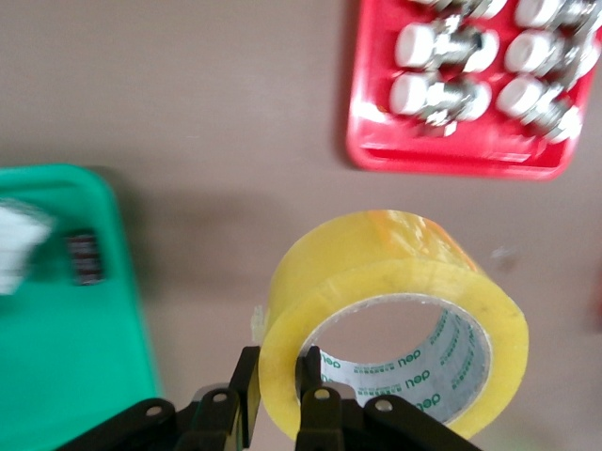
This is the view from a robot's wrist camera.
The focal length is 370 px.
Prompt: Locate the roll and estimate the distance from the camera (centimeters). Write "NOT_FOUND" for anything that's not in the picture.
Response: 395,297, 12.8 cm

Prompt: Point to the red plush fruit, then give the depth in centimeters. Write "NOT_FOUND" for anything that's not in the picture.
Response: NOT_FOUND

